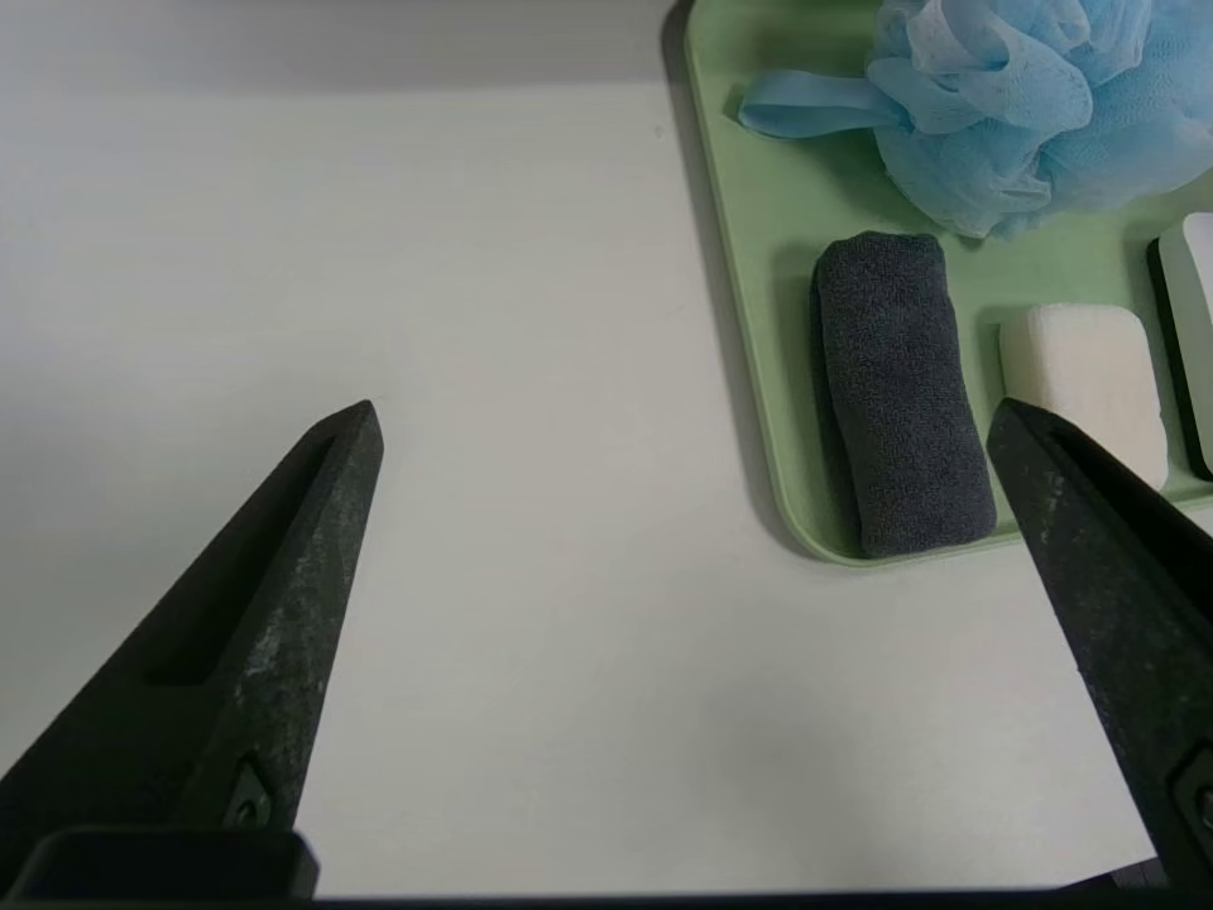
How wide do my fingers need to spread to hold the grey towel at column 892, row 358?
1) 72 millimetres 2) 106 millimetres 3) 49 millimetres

3

